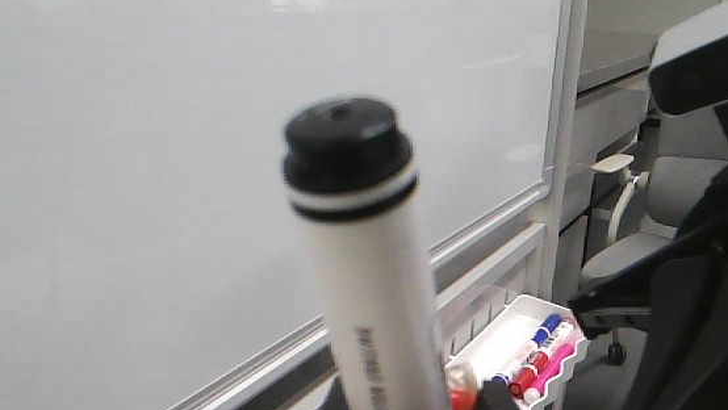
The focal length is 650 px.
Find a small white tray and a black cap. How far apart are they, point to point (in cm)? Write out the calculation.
Small white tray: pixel (515, 326), depth: about 66.0 cm
Black cap: pixel (348, 146), depth: about 6.5 cm
Offset in the image plane: about 14.1 cm
Depth offset = 66.0 - 6.5 = 59.5 cm
Distance = sqrt(offset in the image plane^2 + depth offset^2) = sqrt(14.1^2 + 59.5^2) = 61.1 cm
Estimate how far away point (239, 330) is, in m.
0.317
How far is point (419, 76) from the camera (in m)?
0.416
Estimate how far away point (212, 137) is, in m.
0.275
